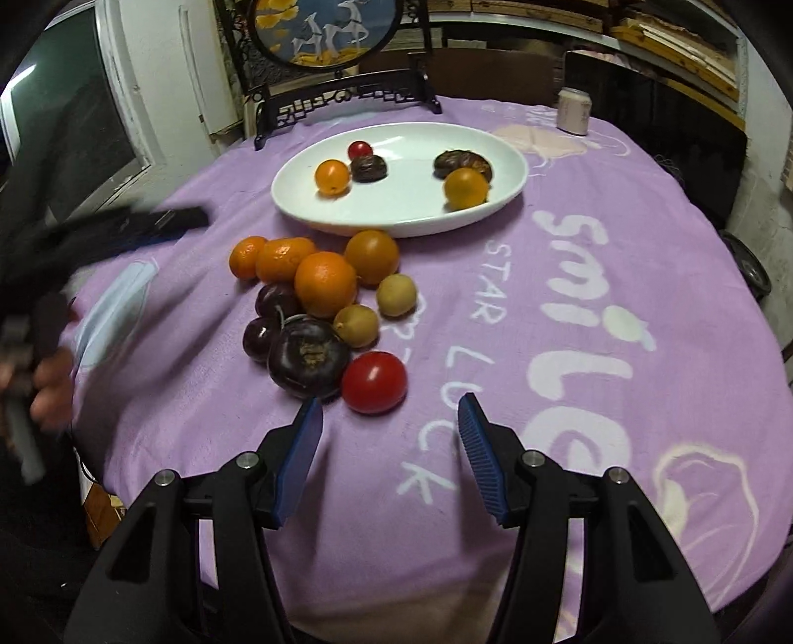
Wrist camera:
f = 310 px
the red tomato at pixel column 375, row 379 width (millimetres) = 31
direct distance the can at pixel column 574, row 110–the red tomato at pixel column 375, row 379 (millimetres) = 579
